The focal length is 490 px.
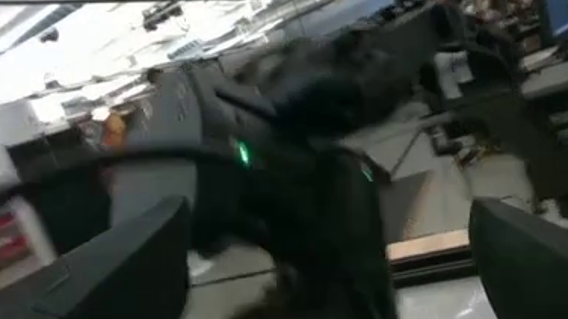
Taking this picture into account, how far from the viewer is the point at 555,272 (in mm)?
79

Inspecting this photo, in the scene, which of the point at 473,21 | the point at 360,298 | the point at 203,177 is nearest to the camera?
the point at 203,177

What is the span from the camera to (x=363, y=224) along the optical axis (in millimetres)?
237

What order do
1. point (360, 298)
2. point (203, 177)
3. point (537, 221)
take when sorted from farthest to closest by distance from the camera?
point (360, 298), point (203, 177), point (537, 221)

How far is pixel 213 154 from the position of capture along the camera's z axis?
187 millimetres

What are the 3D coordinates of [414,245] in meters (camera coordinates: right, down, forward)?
(0.230, 0.151, 0.869)

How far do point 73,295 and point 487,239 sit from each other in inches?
3.03

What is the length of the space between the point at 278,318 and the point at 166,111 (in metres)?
0.101

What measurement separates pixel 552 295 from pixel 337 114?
16.7cm

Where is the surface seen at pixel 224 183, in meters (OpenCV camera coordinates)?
(-0.023, 0.009, 0.186)

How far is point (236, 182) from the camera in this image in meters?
0.190

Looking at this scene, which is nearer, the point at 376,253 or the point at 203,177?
the point at 203,177

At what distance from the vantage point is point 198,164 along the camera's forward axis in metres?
0.183

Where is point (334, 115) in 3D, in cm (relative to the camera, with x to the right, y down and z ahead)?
(2.5, -2.2, 24.0)

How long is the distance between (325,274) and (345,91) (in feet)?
0.287

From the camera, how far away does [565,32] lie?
91.4 centimetres

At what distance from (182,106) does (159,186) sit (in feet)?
0.118

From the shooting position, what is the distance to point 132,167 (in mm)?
207

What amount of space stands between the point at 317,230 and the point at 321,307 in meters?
0.033

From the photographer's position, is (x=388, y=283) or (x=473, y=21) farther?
(x=473, y=21)

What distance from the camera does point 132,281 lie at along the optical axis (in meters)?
0.077

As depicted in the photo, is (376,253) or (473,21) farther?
(473,21)

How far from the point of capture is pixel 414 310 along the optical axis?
687 mm
